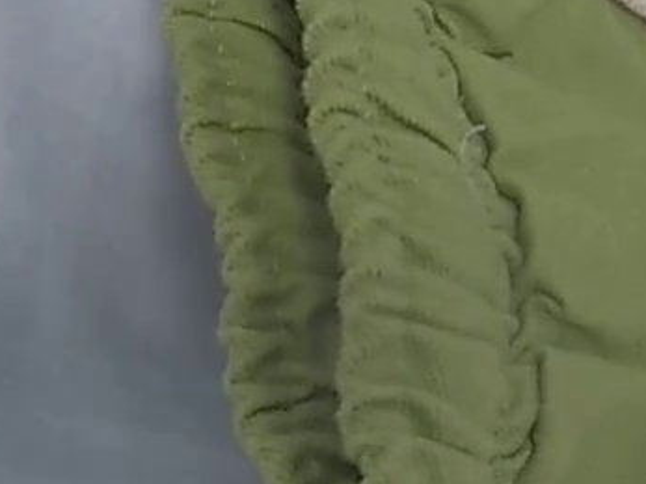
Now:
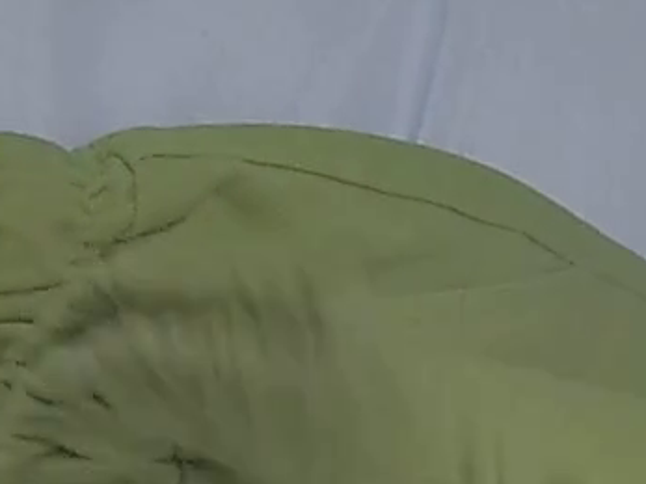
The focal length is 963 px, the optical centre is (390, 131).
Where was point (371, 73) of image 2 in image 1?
out of view
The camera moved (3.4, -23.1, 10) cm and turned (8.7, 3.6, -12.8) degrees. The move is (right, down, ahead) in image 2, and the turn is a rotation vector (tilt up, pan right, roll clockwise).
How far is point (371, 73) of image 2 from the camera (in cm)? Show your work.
Same point in image 1: out of view, so can't triangulate
Depth by eye ≈ 22.5 cm
